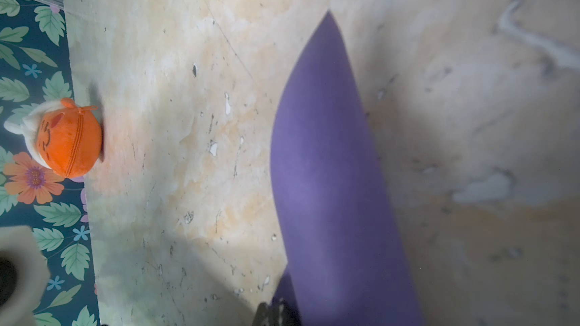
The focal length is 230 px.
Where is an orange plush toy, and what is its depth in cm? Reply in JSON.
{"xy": [60, 129], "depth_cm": 26.9}
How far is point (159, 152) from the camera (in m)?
0.18
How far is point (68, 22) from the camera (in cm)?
44.7
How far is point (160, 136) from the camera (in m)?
0.17
